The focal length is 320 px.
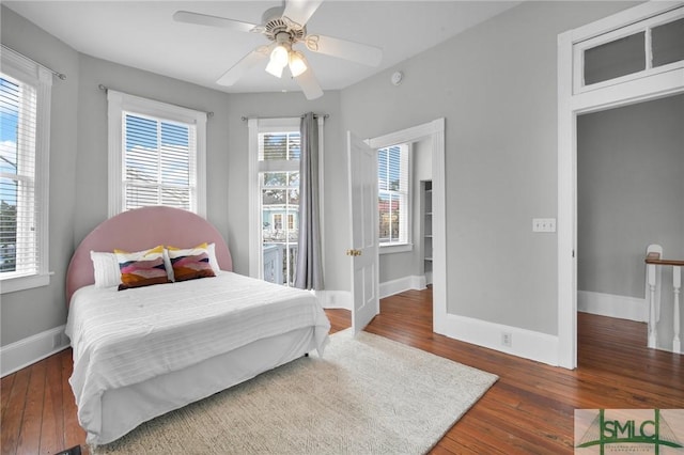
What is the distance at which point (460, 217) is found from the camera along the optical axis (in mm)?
3158

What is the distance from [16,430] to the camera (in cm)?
182

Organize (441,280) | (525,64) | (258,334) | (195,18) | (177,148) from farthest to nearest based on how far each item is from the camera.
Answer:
(177,148) > (441,280) > (525,64) > (258,334) > (195,18)

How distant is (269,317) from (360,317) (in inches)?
52.1

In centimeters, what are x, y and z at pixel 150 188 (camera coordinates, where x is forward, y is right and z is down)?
(379, -229, -47)

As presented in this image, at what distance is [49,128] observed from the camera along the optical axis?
2912 mm

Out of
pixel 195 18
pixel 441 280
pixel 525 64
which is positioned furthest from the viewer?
pixel 441 280

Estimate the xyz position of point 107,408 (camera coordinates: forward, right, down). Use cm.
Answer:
(168, -124, 96)

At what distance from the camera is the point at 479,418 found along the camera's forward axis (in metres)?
1.91

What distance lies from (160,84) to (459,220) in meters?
3.82

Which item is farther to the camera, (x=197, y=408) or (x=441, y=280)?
(x=441, y=280)

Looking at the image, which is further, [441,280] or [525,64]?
[441,280]

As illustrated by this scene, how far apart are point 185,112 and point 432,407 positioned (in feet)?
13.7

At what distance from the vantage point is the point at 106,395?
5.50 feet

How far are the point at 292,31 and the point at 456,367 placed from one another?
2.68 m

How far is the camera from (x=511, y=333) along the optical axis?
9.23 ft

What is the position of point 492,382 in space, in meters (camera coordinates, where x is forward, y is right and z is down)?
(2.29, 1.08, 1.12)

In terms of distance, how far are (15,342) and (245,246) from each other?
2360 mm

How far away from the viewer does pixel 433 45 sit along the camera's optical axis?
10.8 feet

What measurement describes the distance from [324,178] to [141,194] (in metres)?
2.23

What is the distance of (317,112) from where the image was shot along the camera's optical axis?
439cm

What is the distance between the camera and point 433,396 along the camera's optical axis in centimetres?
212

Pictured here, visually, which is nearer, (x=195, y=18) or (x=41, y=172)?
(x=195, y=18)
